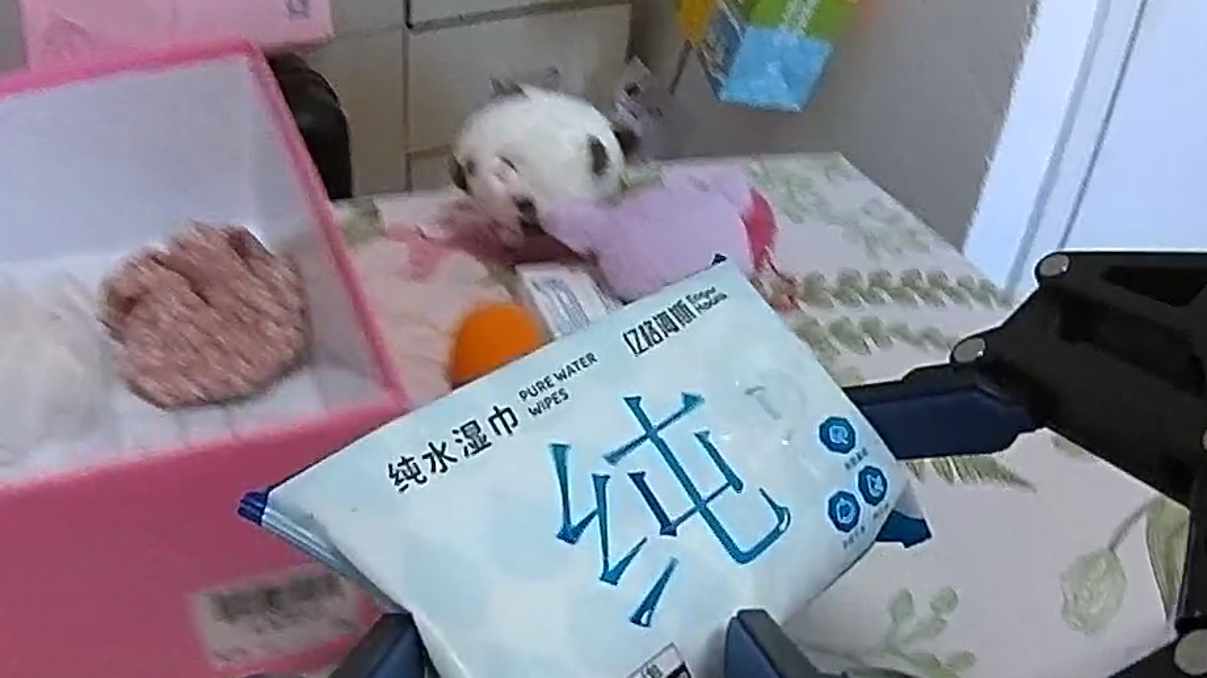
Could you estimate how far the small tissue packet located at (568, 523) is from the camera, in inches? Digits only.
6.4

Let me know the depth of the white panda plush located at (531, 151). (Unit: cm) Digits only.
43.7

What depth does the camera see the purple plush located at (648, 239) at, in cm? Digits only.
43.0

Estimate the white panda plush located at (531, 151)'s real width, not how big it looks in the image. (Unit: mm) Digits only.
74

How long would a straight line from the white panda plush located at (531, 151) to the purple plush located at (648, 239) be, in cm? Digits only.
6.7

